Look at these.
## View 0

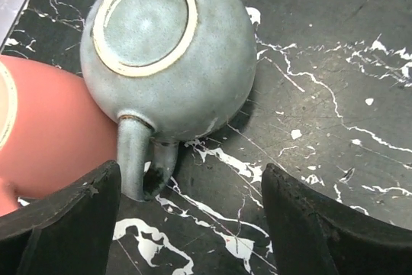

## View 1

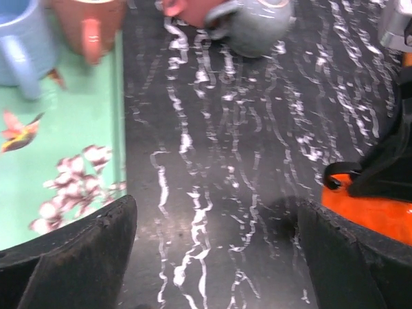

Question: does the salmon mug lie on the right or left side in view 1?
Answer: left

